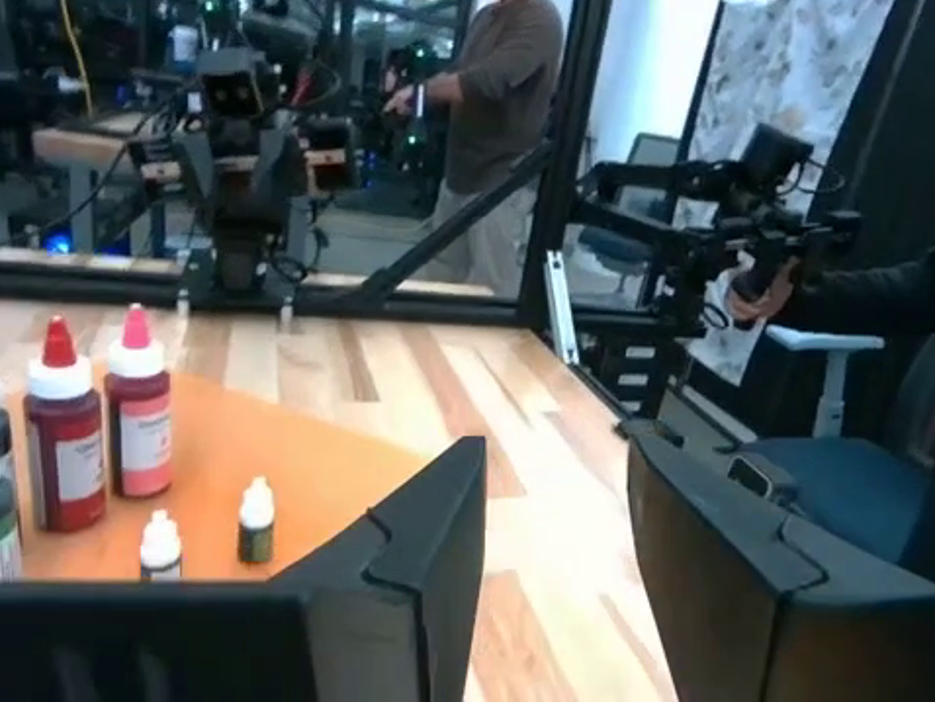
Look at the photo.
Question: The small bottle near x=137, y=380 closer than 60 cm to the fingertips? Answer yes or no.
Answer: Yes

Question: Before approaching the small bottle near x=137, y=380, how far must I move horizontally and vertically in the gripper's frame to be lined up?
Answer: Left 22.6 cm / down 8.4 cm

